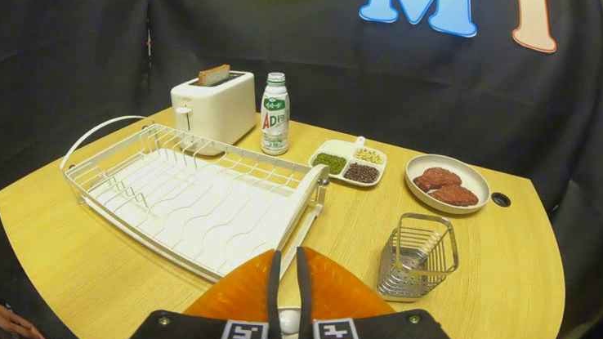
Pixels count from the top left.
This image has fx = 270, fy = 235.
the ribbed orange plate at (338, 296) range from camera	9.6cm
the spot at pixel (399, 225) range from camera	28.8cm
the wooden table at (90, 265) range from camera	25.4cm
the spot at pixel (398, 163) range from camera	60.1cm
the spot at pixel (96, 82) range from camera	70.0cm
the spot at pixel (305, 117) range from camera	82.9cm
